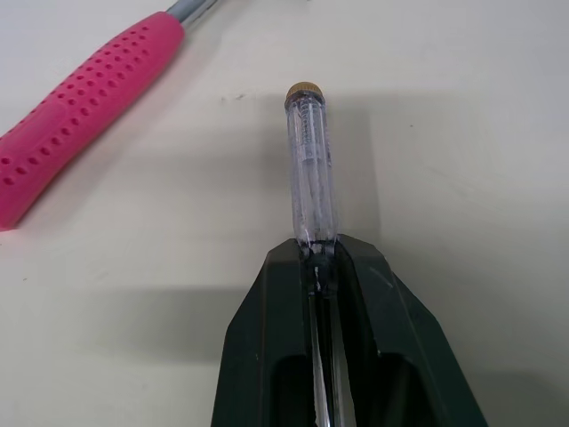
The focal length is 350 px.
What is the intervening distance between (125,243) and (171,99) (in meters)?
0.055

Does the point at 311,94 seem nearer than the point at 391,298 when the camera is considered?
No

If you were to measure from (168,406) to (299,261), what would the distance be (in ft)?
0.161

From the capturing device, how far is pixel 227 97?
12.3cm

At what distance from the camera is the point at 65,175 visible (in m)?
0.114

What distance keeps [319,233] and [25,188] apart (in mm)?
87

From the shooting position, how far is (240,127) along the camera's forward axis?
11.7 centimetres

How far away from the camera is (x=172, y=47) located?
0.419ft

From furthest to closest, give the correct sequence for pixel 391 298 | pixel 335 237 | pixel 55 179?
1. pixel 55 179
2. pixel 335 237
3. pixel 391 298

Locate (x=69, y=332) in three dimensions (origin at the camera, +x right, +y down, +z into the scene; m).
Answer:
(-0.059, 0.032, 0.094)

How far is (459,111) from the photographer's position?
115 millimetres

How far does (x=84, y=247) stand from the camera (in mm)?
103

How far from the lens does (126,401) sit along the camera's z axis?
0.283ft

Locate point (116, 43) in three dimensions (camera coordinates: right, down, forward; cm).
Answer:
(-6.0, -6.1, 12.1)

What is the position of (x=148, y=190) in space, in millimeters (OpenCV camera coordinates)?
(-44, -8, 110)

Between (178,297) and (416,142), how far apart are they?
8.6cm

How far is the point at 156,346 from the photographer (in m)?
0.091

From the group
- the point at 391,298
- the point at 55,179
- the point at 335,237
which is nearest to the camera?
the point at 391,298

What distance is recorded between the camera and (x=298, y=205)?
0.098 metres

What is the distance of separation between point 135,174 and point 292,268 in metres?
0.067

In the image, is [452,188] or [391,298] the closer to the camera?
[391,298]

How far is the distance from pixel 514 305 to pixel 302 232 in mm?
58
